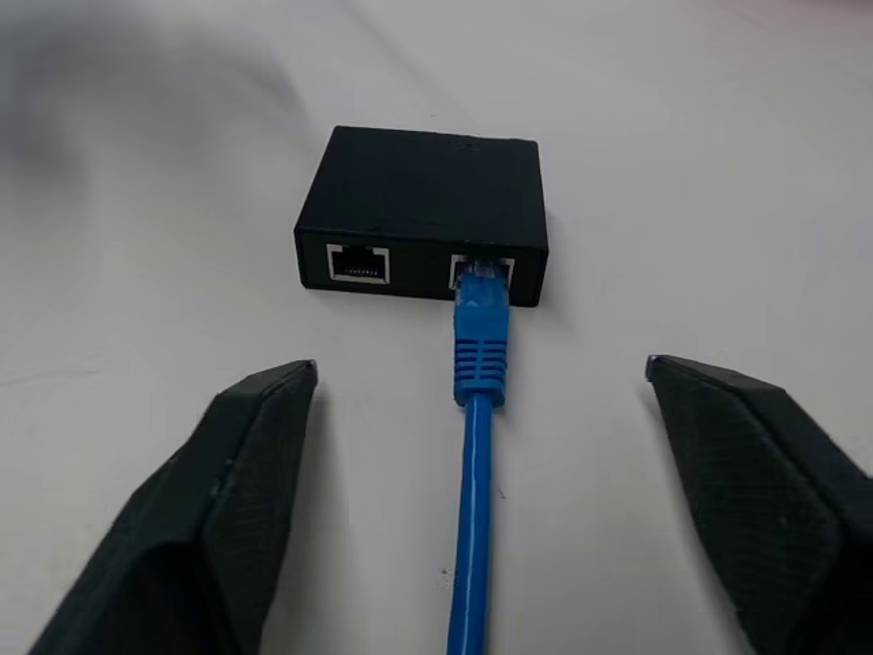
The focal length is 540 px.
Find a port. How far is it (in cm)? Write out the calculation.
Location: (364, 265)
Edge pixels: (329, 262), (389, 266)
Apparent size = √((389 − 329)² + (266 − 262)²) = 60 px
True size ≈ 1.4 cm
Depth = focal length × true size ÷ apparent size = 540 × 1.4 ÷ 60 = 12.6 cm
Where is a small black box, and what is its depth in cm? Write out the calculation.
Location: (404, 205)
Edge pixels: (305, 205), (544, 224)
Apparent size = √((544 − 305)² + (224 − 205)²) = 240 px
True size ≈ 5.4 cm
Depth = focal length × true size ÷ apparent size = 540 × 5.4 ÷ 240 = 12.2 cm
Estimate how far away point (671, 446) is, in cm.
10.1
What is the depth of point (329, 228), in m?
0.12
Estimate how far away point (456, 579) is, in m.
0.09
